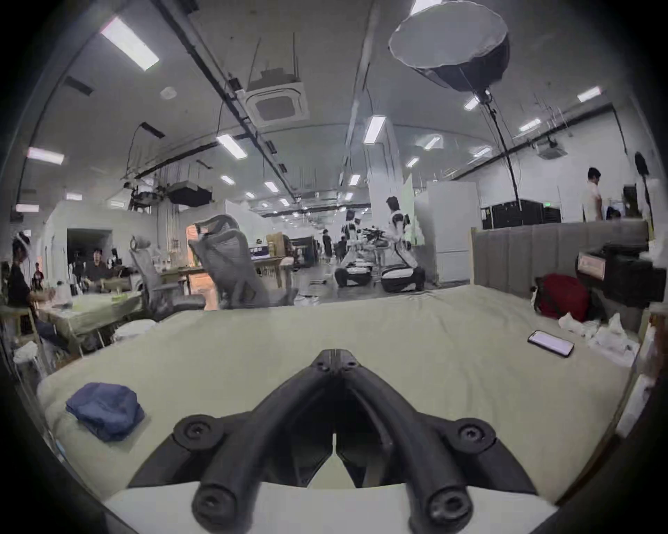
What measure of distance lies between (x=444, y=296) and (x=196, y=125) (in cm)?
566.6

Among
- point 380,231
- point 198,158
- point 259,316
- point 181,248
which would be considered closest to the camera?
point 259,316

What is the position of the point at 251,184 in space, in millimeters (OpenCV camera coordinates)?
(-3297, -3288, 6940)

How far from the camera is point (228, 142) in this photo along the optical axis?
3257 millimetres

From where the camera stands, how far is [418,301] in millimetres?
942

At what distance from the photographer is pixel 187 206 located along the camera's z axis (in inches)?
231.83

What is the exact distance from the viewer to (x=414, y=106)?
4219 mm

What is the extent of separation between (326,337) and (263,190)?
7985 mm

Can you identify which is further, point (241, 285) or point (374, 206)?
point (374, 206)

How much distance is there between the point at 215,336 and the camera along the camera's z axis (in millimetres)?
680

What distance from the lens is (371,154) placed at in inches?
219.94

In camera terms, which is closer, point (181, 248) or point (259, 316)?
point (259, 316)

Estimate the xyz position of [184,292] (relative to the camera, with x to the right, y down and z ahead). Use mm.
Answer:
(-1596, 264, 1704)

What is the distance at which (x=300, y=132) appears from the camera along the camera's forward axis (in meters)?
5.410

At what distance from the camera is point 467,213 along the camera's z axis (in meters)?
2.732

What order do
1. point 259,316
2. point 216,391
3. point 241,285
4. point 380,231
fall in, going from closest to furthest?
point 216,391
point 259,316
point 241,285
point 380,231

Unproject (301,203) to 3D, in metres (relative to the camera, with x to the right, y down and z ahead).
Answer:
(-1.388, -2.703, 7.940)

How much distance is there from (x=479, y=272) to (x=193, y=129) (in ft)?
19.430

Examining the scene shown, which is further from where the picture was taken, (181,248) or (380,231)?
(181,248)

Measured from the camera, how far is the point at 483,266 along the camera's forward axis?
3.209ft

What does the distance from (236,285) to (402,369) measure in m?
1.003

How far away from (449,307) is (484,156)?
8249 millimetres

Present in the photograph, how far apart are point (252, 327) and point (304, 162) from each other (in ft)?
25.472
